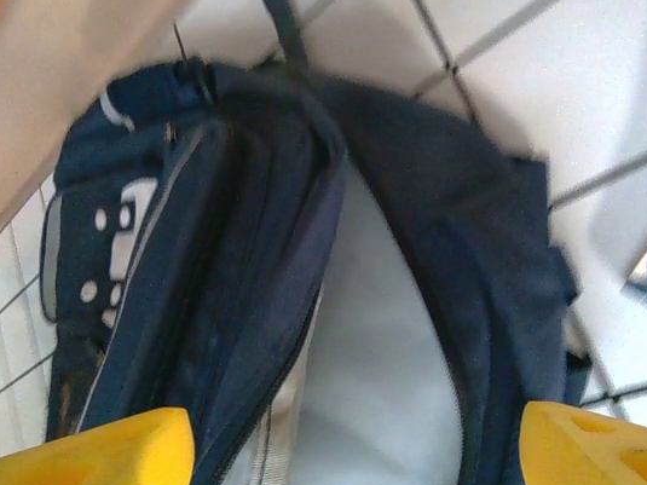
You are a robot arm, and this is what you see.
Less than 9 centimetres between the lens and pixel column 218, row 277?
No

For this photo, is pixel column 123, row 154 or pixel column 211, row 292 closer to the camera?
Pixel column 211, row 292

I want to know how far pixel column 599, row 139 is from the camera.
Roughly 23.5 centimetres

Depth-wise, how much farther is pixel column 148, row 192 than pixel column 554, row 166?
Roughly 11.1 centimetres

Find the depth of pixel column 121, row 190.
Roughly 37.9 centimetres

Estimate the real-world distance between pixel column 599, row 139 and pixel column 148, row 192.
Roughly 29.5 centimetres

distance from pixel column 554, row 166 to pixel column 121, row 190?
Roughly 30.9 centimetres

